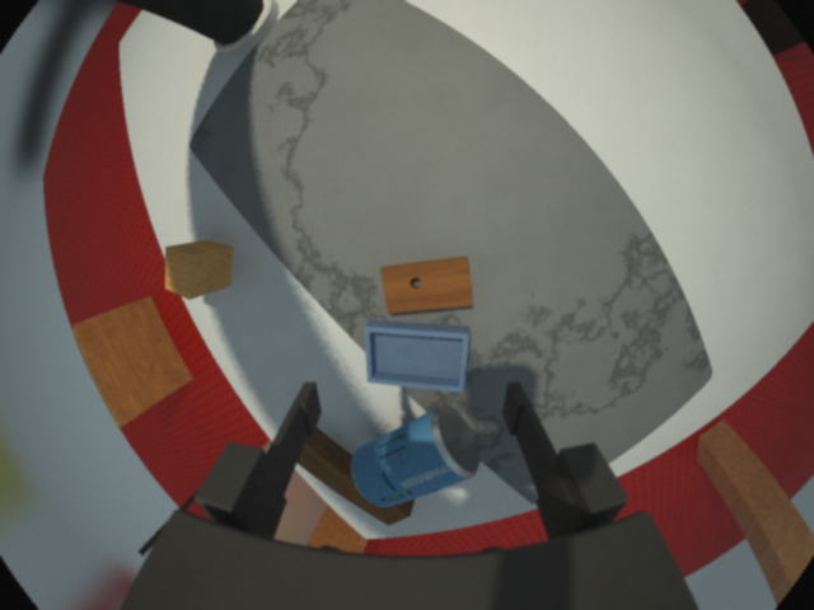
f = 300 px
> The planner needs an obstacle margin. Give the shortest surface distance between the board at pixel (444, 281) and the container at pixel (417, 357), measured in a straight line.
1.0 centimeters
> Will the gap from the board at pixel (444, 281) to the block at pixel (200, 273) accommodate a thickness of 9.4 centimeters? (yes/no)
yes
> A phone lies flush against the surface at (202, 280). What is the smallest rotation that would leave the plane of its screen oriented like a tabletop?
90°
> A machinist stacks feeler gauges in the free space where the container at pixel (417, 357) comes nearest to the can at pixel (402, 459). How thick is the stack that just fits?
1.7 centimeters
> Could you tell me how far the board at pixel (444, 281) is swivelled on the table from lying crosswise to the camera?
9°
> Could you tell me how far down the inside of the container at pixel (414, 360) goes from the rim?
1.5 centimeters
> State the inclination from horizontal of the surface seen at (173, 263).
0°
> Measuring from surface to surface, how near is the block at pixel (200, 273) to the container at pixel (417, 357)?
17.5 centimeters
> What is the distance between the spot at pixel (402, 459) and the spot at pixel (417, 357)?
9.3 centimeters
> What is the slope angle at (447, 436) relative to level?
89°
